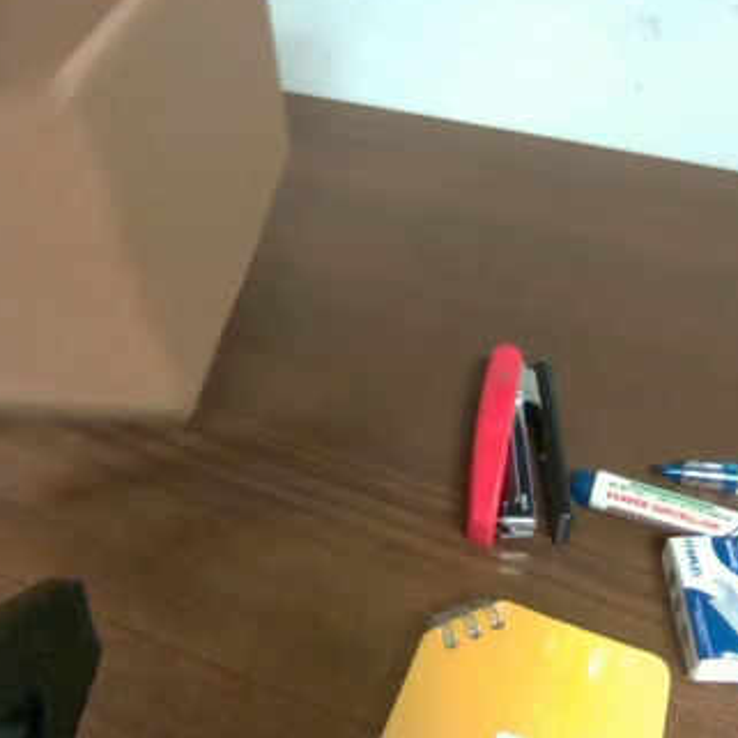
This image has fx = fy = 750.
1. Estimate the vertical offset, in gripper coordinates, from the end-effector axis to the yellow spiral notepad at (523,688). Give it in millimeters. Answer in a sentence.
In the gripper's own frame, the vertical correction needed to align with the yellow spiral notepad at (523,688) is 125 mm down.
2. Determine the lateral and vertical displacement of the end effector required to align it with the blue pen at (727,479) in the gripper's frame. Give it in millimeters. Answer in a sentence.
The sideways and vertical offset from the gripper's axis to the blue pen at (727,479) is 116 mm to the right and 114 mm down.
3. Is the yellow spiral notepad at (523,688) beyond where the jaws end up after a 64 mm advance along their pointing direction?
yes
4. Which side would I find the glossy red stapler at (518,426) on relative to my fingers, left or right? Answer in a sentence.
With respect to the fingers, the glossy red stapler at (518,426) is located on the right.
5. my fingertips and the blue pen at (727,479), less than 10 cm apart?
no
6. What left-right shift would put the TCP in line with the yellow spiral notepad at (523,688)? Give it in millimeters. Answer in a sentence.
The arm's lateral step to align the jaws with the yellow spiral notepad at (523,688) is 21 mm to the right.
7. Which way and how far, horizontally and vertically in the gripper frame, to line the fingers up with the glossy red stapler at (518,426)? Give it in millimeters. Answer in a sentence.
Aligning the claw with the glossy red stapler at (518,426) in the gripper's own frame takes 27 mm to the right and 94 mm down.
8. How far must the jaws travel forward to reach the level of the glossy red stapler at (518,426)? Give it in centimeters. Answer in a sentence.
Measured along the approach axis, the fingertips are short of the glossy red stapler at (518,426) by 20.5 cm.
